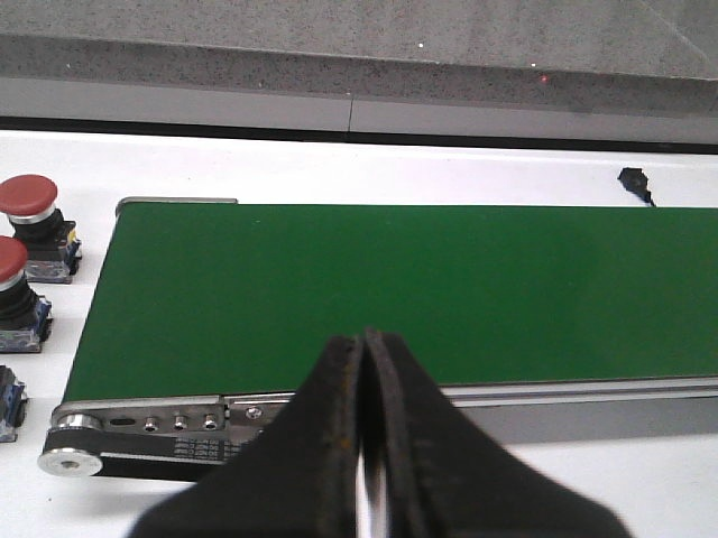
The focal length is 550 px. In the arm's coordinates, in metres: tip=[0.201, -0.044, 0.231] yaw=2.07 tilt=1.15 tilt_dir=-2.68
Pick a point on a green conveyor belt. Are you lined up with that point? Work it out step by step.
Green conveyor belt: pixel (220, 299)
Spot straight below the gripper: below the picture
Offset right in the picture: about -0.064 m
Offset up in the picture: about 0.150 m
Picture right, in the arm's axes = (cos(yaw), sin(yaw)) = (cos(2.07), sin(2.07)) = (-0.479, 0.878)
Picture up, in the arm's axes = (-sin(yaw), cos(yaw)) = (-0.878, -0.479)
Move = offset right * picture right + offset up * picture up = -0.064 * (-0.479, 0.878) + 0.150 * (-0.878, -0.479) = (-0.101, -0.128) m
Target = tip + move = (0.201, -0.044) + (-0.101, -0.128) = (0.100, -0.172) m
Distance to move = sqrt((-0.101)^2 + (-0.128)^2) = 0.163 m
Lined up (within 0.02 m)? 0.163 >= 0.02, so no
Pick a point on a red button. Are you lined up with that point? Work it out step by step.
Red button: pixel (28, 195)
Spot straight below the gripper: below the picture
Offset right in the picture: about -0.198 m
Offset up in the picture: about 0.220 m
Picture right, in the arm's axes = (cos(yaw), sin(yaw)) = (cos(2.07), sin(2.07)) = (-0.479, 0.878)
Picture up, in the arm's axes = (-sin(yaw), cos(yaw)) = (-0.878, -0.479)
Move = offset right * picture right + offset up * picture up = -0.198 * (-0.479, 0.878) + 0.220 * (-0.878, -0.479) = (-0.098, -0.279) m
Target = tip + move = (0.201, -0.044) + (-0.098, -0.279) = (0.103, -0.323) m
Distance to move = sqrt((-0.098)^2 + (-0.279)^2) = 0.296 m
Lined up (within 0.02 m)? 0.296 >= 0.02, so no
